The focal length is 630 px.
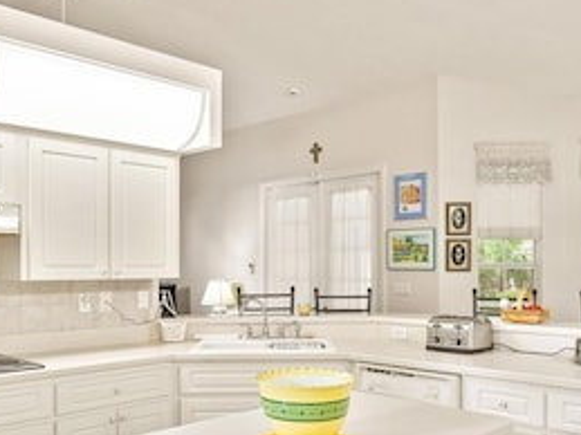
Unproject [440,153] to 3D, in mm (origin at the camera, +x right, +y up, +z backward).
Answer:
(1239, 507, -5267)

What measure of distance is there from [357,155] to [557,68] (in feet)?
5.92

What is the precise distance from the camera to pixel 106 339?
3.74m

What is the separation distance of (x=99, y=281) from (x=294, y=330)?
1.22 metres

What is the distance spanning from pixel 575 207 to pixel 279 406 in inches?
195

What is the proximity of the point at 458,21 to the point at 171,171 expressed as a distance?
211cm

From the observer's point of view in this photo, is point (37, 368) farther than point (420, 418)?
Yes

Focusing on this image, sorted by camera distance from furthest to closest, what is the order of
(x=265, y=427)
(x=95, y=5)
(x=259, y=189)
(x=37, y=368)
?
(x=259, y=189), (x=95, y=5), (x=37, y=368), (x=265, y=427)

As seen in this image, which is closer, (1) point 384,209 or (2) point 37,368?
(2) point 37,368

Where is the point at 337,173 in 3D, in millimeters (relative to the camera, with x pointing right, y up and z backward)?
(447, 393, -6062)

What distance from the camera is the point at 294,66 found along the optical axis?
16.9 feet

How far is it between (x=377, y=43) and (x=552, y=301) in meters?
2.89

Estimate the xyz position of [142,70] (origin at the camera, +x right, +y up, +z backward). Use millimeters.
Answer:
(-573, 558, -2502)

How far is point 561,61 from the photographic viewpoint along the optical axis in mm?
4965

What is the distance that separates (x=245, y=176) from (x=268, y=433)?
5.50 meters

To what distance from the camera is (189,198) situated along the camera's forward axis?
7909 millimetres

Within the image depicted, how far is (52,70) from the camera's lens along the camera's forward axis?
7.45 feet

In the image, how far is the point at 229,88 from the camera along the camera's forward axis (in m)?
5.74

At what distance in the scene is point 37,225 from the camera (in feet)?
10.8

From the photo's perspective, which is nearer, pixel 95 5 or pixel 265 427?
pixel 265 427

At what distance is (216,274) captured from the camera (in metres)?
7.42

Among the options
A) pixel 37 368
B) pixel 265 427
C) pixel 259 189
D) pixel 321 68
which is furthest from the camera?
pixel 259 189

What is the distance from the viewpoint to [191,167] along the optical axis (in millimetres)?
7882
